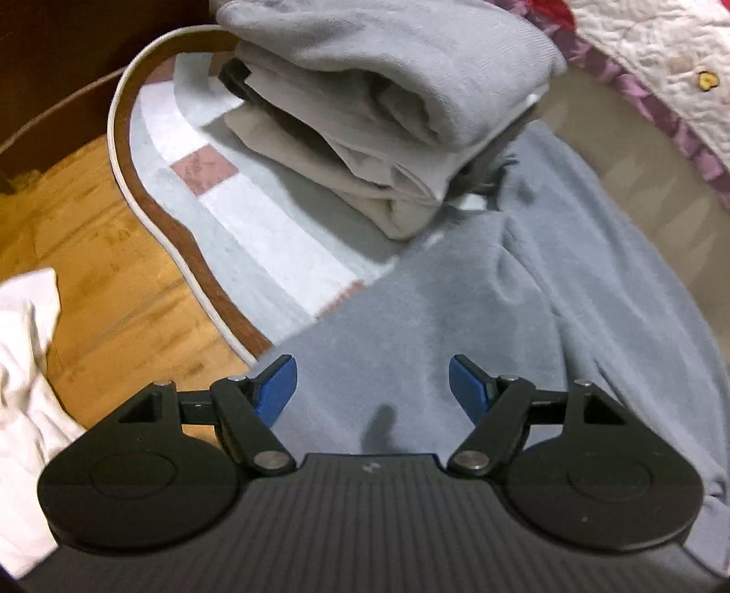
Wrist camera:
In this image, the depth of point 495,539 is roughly four centimetres.
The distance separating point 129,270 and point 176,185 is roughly eleven centimetres.
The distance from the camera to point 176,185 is thirty-one centimetres.
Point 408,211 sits thirty-one centimetres from the camera.
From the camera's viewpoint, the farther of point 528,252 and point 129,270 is point 528,252.
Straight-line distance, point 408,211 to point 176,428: twenty-eight centimetres.
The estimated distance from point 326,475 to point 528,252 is thirty-nine centimetres.
